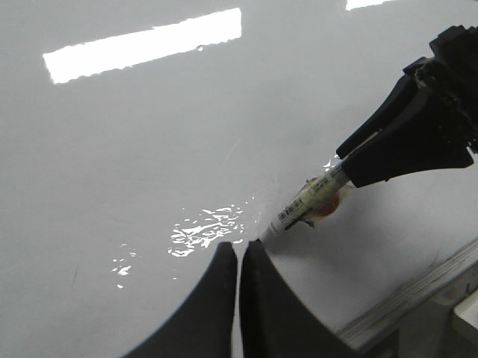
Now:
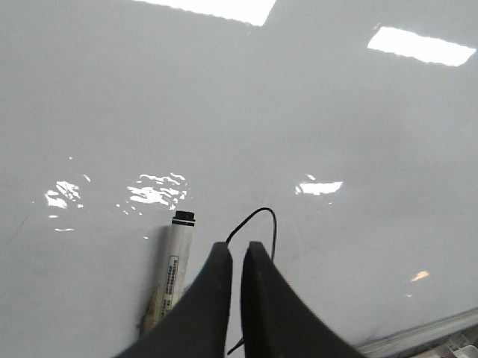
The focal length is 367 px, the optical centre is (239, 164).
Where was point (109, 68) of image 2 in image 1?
[95, 123]
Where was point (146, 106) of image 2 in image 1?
[137, 140]
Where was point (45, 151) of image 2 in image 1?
[71, 208]
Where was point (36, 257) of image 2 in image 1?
[98, 295]
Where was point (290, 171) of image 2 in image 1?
[286, 144]
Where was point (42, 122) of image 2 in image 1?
[59, 186]
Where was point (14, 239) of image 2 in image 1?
[75, 287]
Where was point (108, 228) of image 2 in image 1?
[147, 250]
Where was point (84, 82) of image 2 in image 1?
[80, 142]
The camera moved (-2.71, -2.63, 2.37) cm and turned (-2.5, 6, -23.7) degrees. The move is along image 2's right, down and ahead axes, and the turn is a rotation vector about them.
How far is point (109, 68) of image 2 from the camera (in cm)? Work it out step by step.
Match in image 1: (95, 123)
Lens distortion: small
With the camera's turn undone = (95, 123) rotated by (2.5, -6, 23.7) degrees = (82, 39)
Shift in y = 39 − 68 = -29 px
Pixels from centre = 39 − 164 = -125 px
Depth = (focal length × move down − pixels from centre × move ahead) ÷ shift = (367 × (-2.63) − (-125) × 2.37) ÷ (-29) = (-965.21 − (-296.25)) ÷ (-29) = -668.96 ÷ (-29) = 23.1 cm
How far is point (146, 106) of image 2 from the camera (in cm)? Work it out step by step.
Match in image 1: (137, 140)
Lens distortion: small
With the camera's turn undone = (137, 140) rotated by (2.5, -6, 23.7) degrees = (117, 75)
Shift in y = 75 − 106 = -31 px
Pixels from centre = 75 − 164 = -89 px
Depth = (focal length × move down − pixels from centre × move ahead) ÷ shift = (367 × (-2.63) − (-89) × 2.37) ÷ (-31) = (-965.21 − (-210.93)) ÷ (-31) = -754.28 ÷ (-31) = 24.3 cm
